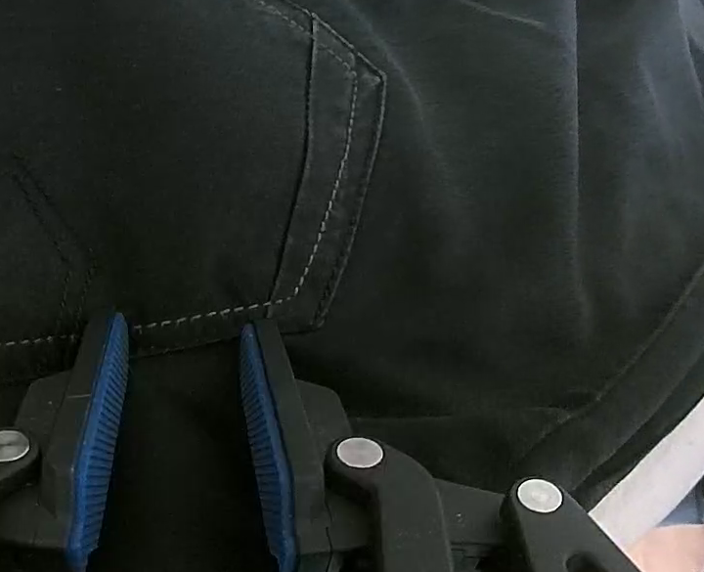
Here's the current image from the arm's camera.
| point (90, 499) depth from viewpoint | 3.0 inches |
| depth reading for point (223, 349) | 5.0 inches |
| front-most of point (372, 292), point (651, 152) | point (372, 292) |
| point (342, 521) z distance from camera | 3.0 inches |
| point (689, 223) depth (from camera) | 8.8 inches |
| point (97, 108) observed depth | 4.5 inches |
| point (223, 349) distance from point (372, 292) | 1.5 inches |
